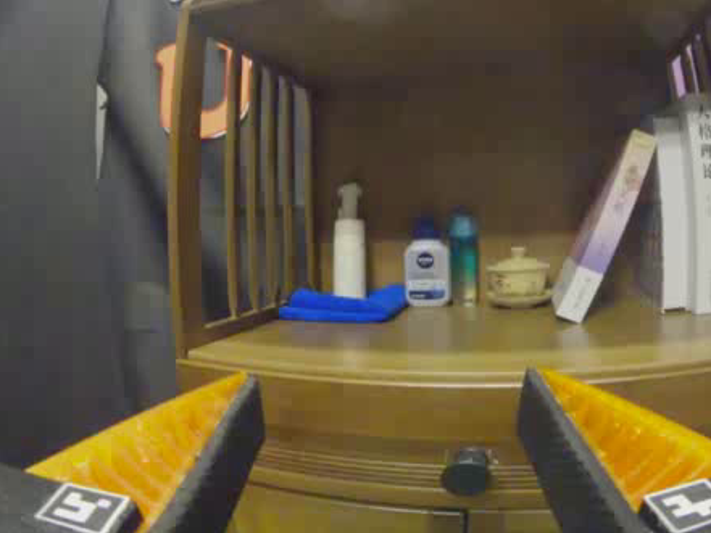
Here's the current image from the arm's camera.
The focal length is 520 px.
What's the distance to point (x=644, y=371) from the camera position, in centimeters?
Roughly 35.0 centimeters from the viewpoint.

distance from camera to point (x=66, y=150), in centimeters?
It's roughly 111.7 centimeters from the lens.

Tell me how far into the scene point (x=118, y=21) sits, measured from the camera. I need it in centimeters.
Approximately 117.4 centimeters.

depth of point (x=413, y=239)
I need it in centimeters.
It's 74.4 centimeters away.

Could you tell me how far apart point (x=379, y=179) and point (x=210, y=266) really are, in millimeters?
~529 millimeters

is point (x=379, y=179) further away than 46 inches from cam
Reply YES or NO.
NO

